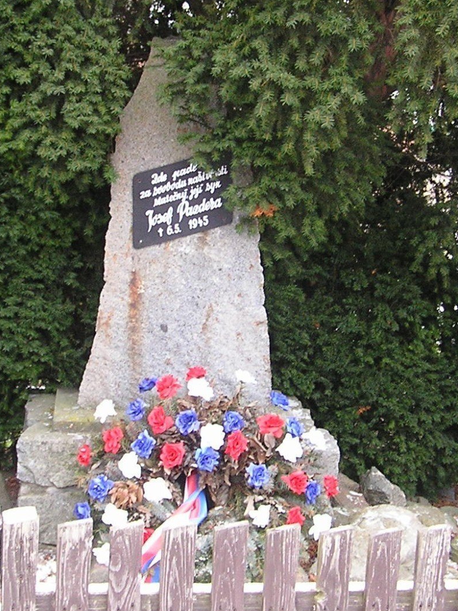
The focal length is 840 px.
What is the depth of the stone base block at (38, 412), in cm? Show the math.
Edges: (39, 393), (39, 423)
True size ≈ 16.1 cm
Size in pixels = 423 − 393 = 30 px
Distance from the camera = focal length × true size ÷ size in pixels = 840 × 16.1 ÷ 30 = 450.8 cm
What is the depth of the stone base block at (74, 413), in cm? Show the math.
Edges: (53, 424), (99, 424)
True size ≈ 23.0 cm
Size in pixels = 99 − 53 = 46 px
Distance from the camera = focal length × true size ÷ size in pixels = 840 × 23.0 ÷ 46 = 420.0 cm
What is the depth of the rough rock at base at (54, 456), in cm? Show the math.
Edges: (17, 442), (89, 441)
True size ≈ 33.8 cm
Size in pixels = √((89 − 17)² + (442 − 441)²) = 72 px
Distance from the camera = focal length × true size ÷ size in pixels = 840 × 33.8 ÷ 72 = 394.3 cm
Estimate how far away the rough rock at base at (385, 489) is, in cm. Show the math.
Edges: (364, 473), (404, 506)
True size ≈ 28.4 cm
Size in pixels = √((404 − 364)² + (506 − 473)²) = 52 px
Distance from the camera = focal length × true size ÷ size in pixels = 840 × 28.4 ÷ 52 = 458.8 cm
